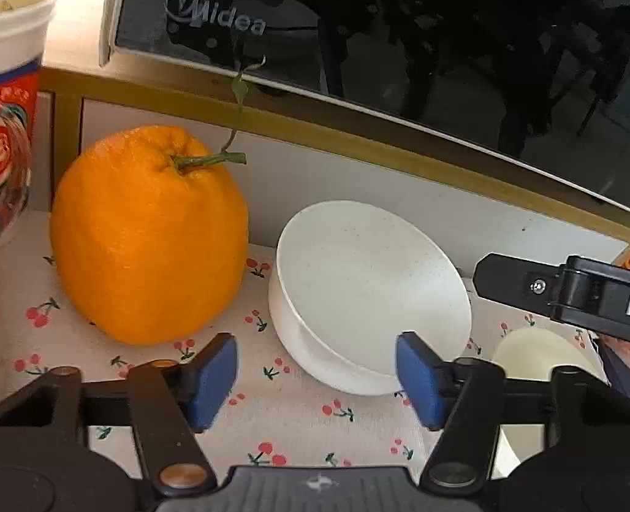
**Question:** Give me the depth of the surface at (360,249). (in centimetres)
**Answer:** 23.3 cm

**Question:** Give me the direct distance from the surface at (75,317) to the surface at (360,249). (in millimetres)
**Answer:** 146 mm

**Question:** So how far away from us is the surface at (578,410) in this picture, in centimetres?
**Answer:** 7.4 cm

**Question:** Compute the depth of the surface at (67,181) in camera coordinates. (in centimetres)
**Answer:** 17.3 cm

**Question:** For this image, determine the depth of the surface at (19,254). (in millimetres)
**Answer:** 198 mm

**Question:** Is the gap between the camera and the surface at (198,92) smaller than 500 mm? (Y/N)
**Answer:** Y

